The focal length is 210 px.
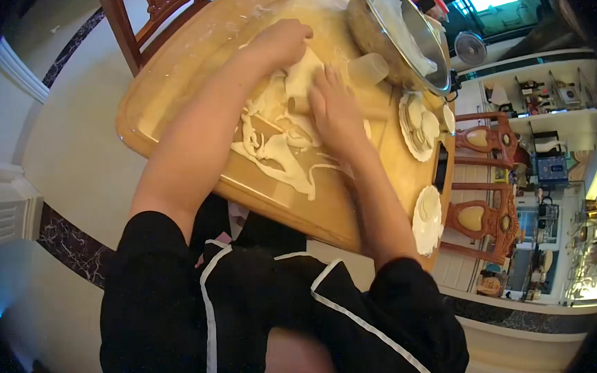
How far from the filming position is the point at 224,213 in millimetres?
589

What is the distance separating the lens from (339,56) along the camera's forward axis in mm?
377

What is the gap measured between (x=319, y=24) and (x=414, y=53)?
0.205m

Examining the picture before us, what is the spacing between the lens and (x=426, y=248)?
0.507 meters

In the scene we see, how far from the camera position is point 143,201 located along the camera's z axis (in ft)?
0.590

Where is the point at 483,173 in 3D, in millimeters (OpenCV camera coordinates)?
(1336, -88, 1106)

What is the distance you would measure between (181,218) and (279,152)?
0.527 ft

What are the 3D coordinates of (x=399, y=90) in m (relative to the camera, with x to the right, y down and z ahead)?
(0.260, -0.243, 0.461)

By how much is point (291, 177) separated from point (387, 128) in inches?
10.39

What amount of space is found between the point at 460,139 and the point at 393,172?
52.74 inches

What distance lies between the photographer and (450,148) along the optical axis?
0.612 metres

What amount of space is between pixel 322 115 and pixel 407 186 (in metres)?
0.315

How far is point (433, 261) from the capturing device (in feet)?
1.945

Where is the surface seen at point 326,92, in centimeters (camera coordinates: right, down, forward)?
(4.4, -14.5, 30.6)

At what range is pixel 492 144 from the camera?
3.427 ft

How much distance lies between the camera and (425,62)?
33.4 cm

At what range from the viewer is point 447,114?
532 mm
